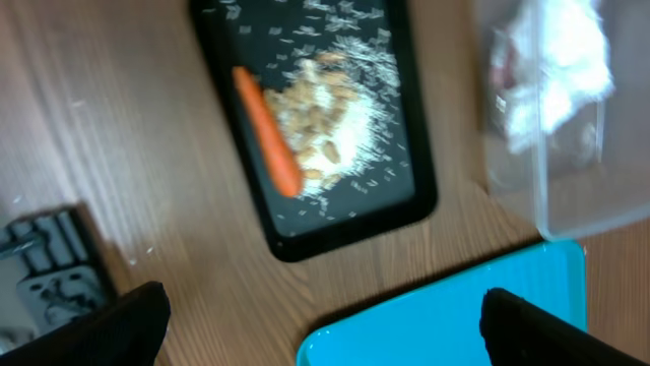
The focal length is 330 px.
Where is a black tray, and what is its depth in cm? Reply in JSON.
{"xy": [416, 153], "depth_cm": 36.8}
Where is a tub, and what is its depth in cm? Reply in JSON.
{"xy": [569, 132], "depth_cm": 40.4}
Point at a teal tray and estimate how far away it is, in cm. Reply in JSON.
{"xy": [427, 325], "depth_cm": 44.8}
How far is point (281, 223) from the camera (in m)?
0.369
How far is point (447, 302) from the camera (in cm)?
44.3
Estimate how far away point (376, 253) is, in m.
0.404
